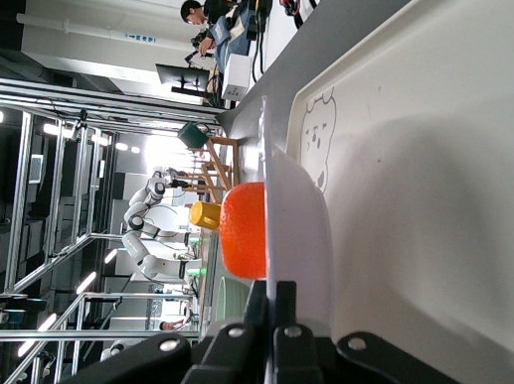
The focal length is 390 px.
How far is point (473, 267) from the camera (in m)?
0.15
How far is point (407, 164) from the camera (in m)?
0.20
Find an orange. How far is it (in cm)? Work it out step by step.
Location: (243, 220)
Edge pixels: (241, 184), (243, 277)
Span in the image = √((243 − 241)² + (277 − 184)²) = 93 px
Real span ≈ 5.5 cm
Depth = focal length × real span / span in the image = 390 × 5.5 / 93 = 23.1 cm
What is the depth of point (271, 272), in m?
0.15
